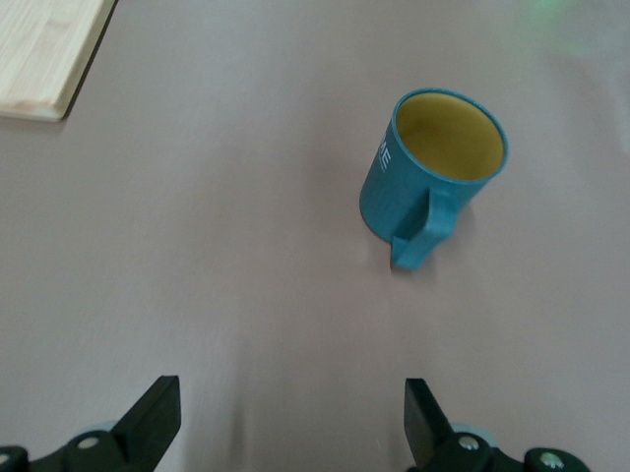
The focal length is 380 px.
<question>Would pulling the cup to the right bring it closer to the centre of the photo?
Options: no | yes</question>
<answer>no</answer>
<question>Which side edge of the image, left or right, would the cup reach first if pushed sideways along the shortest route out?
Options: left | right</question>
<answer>right</answer>
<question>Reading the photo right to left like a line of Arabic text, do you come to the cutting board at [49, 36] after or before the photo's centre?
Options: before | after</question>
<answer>after</answer>
